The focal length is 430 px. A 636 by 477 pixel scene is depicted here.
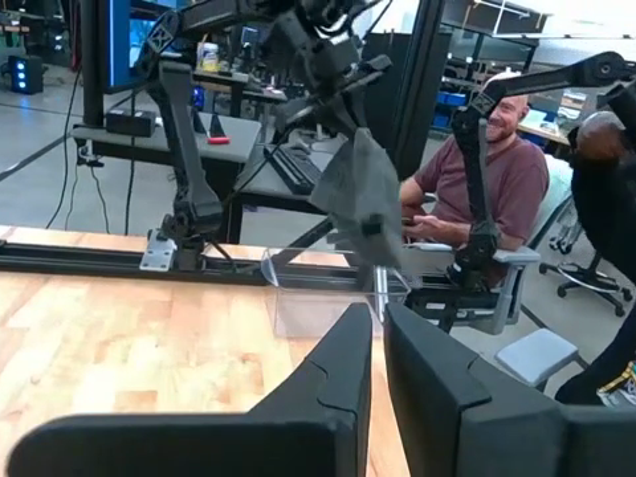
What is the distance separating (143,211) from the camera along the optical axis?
3.11m

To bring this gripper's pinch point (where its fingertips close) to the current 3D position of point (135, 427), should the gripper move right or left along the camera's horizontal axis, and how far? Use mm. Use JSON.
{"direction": "left", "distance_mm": 28}

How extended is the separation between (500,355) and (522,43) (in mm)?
4871

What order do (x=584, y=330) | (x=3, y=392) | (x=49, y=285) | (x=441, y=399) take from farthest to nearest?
(x=584, y=330) → (x=49, y=285) → (x=3, y=392) → (x=441, y=399)

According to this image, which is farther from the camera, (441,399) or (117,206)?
(117,206)

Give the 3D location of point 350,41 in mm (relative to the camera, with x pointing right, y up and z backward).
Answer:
(42, 254, -553)

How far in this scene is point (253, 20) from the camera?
61.2 cm

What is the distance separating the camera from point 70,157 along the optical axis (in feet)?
13.36

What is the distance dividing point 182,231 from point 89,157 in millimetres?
588

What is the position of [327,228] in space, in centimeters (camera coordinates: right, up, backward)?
(2.0, 1.9, -83.3)

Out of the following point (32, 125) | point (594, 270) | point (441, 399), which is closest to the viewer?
point (441, 399)

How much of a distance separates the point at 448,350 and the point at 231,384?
1.863ft

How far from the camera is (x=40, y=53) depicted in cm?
556.9

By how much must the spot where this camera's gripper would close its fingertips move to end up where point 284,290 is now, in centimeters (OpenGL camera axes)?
(-6.8, -6.5, -59.1)

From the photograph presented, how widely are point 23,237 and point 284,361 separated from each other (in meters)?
0.59

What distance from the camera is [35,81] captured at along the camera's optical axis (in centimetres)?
553.2

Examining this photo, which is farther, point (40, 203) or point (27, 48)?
point (27, 48)

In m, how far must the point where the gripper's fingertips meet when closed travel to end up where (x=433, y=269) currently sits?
0.97

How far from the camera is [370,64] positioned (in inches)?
23.22

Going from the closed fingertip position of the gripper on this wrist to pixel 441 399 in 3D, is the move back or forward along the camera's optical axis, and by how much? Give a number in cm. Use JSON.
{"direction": "back", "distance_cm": 4.6}

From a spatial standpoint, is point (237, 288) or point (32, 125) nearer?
point (237, 288)

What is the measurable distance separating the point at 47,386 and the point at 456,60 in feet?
16.90

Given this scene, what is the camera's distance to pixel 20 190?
10.557 ft

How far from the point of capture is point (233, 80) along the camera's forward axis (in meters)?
3.40

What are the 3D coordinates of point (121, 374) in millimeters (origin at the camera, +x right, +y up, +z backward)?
(-264, -182, -579)

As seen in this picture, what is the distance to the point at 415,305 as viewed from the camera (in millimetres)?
942

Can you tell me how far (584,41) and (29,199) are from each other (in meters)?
5.51
